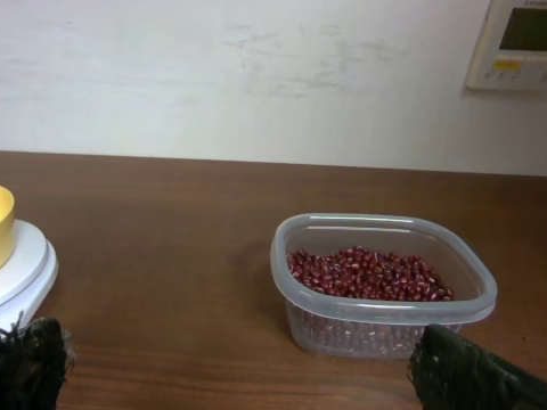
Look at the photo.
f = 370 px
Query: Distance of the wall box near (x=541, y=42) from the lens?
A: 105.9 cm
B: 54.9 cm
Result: B: 54.9 cm
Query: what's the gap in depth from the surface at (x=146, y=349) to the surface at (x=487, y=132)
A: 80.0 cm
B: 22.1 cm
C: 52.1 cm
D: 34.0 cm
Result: D: 34.0 cm
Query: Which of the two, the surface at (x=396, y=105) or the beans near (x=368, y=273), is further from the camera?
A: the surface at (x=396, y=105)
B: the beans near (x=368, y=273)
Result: A: the surface at (x=396, y=105)
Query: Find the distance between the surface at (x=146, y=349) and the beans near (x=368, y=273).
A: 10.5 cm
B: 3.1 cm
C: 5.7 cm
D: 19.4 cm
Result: D: 19.4 cm
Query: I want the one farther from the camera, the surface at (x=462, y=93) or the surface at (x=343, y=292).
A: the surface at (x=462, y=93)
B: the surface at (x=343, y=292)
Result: A: the surface at (x=462, y=93)
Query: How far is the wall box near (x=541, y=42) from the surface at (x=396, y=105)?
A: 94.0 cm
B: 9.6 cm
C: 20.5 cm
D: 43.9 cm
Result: C: 20.5 cm
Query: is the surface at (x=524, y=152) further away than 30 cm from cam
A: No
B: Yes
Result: B: Yes
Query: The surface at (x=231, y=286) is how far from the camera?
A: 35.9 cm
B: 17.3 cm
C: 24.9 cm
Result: A: 35.9 cm
